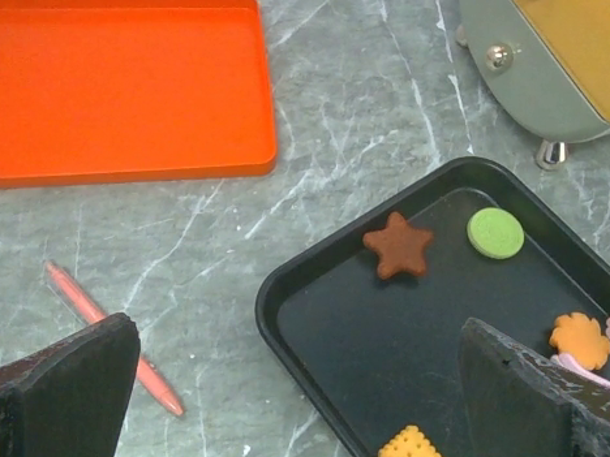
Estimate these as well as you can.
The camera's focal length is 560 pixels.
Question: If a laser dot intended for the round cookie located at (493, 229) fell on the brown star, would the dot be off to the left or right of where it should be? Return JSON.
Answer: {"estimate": "left"}

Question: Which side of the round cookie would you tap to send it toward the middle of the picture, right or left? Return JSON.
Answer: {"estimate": "right"}

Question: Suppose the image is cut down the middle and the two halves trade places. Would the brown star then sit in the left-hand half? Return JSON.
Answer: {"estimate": "yes"}

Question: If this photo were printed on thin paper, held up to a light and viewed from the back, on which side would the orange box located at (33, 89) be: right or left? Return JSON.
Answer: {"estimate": "right"}

